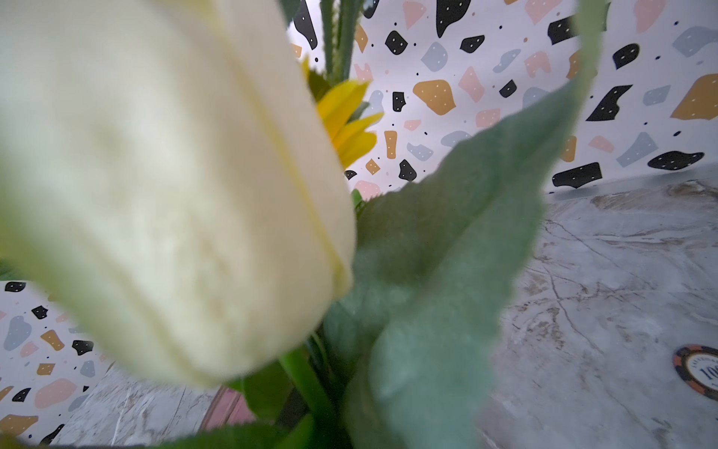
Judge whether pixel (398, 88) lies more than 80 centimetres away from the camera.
no
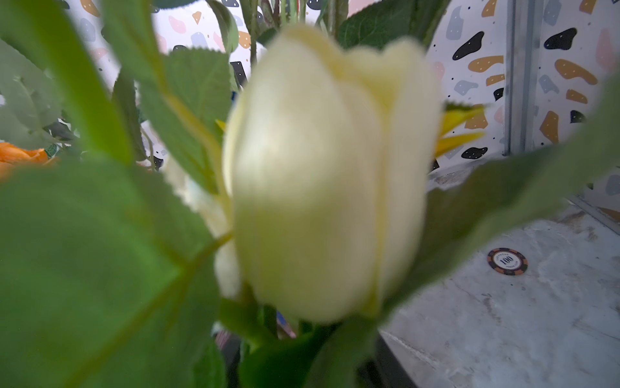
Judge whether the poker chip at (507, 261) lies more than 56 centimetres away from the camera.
no
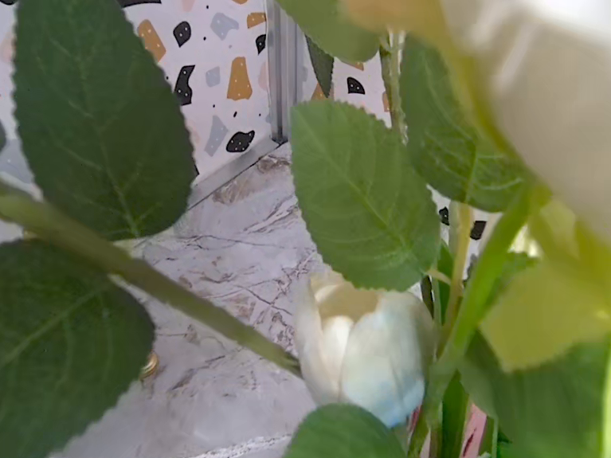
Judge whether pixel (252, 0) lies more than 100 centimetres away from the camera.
no
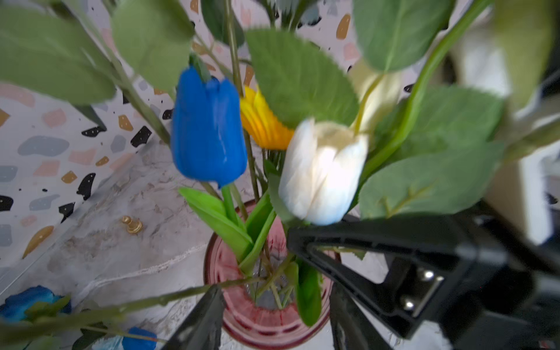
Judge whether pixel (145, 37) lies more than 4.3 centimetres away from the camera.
yes
